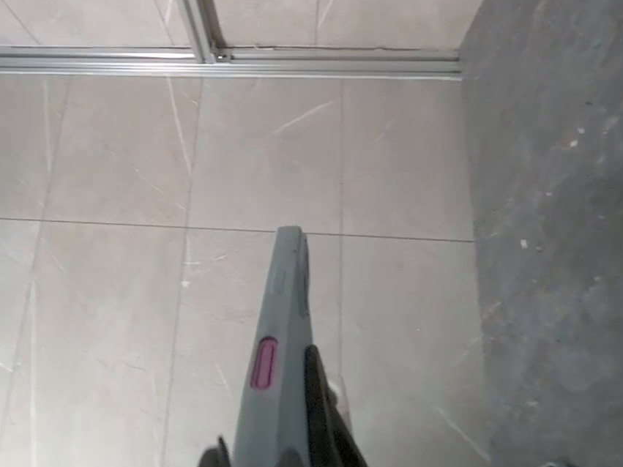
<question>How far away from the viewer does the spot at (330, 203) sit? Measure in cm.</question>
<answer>Its depth is about 80.3 cm.</answer>
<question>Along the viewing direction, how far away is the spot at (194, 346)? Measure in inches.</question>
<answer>The camera is 29.3 in from the spot at (194, 346).</answer>
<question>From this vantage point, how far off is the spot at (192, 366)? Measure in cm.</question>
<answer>Depth: 73.8 cm.</answer>
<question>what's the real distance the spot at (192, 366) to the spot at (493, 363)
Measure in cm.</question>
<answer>It's about 41.0 cm.</answer>
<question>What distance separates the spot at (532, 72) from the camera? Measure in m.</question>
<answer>Approximately 0.533 m.</answer>
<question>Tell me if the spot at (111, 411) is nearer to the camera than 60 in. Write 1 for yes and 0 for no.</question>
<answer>1</answer>
